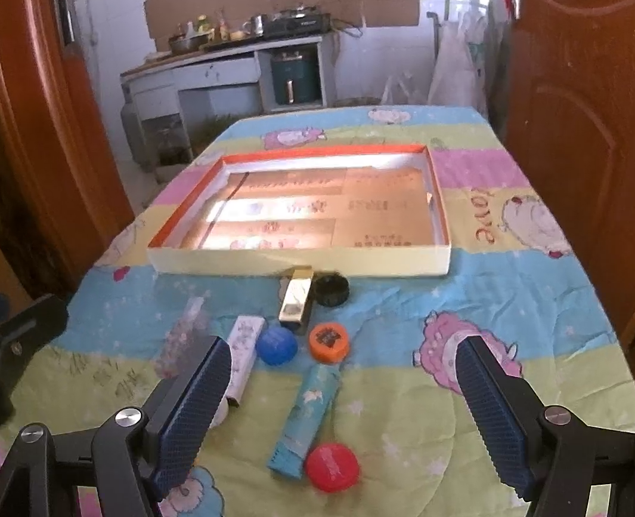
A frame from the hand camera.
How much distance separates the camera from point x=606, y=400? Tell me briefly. Measured from the camera, point x=606, y=400 is 0.186 meters away.
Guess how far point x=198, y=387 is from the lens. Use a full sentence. In this image, the depth of point x=198, y=387 is roughly 0.091 meters.
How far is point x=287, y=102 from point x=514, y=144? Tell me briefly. As the crow flies, point x=287, y=102 to point x=514, y=144 is 1.231 meters.
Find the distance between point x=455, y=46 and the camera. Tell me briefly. Looking through the camera, point x=455, y=46 is about 1.281 meters away.
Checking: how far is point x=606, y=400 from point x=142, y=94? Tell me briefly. distance from point x=606, y=400 to point x=142, y=94 is roughly 2.291 meters
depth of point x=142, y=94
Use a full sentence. The distance from the camera to point x=142, y=94 comes out to 1.818 meters.
